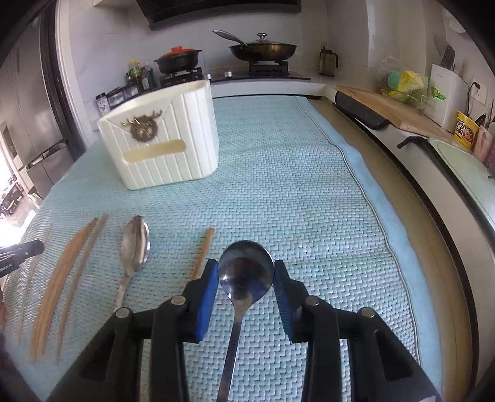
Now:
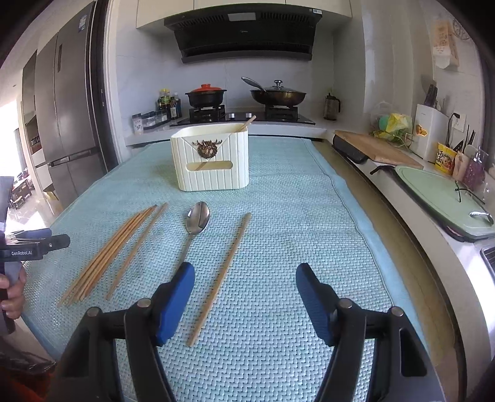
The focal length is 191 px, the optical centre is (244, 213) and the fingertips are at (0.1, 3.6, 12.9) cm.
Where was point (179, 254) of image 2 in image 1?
[114, 308]
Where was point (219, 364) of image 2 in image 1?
out of view
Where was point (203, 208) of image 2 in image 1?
[139, 229]
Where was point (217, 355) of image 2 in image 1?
out of view
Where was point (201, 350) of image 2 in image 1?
out of view
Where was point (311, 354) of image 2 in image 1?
out of view
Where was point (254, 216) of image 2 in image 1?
[221, 234]
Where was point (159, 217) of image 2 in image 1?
[96, 239]
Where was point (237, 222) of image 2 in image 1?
[192, 246]
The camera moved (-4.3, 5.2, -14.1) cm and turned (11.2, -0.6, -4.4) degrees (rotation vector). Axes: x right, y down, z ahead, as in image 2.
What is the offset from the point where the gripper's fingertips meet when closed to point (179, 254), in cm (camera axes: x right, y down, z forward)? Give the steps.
Match in image 1: (114, 308)
Lens distortion: too large to triangulate
Estimated depth ≈ 26.2 cm
Right of the camera ≈ -9.5 cm
Down from the camera ≈ 5.9 cm
Offset = (right, down, depth) − fingertips = (-9.5, 5.9, 26.2) − (0.1, 3.6, 12.9) = (-9.6, 2.3, 13.3) cm
Is that point where the fingertips would close? no
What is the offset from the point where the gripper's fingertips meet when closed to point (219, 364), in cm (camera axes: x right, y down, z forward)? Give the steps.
Match in image 1: out of view, so can't triangulate
Estimated depth ≈ 13.8 cm
Right of the camera ≈ -2.4 cm
Down from the camera ≈ 14.3 cm
Offset = (right, down, depth) − fingertips = (-2.4, 14.3, 13.8) − (0.1, 3.6, 12.9) = (-2.5, 10.7, 0.9) cm
Is that point where the fingertips would close? no
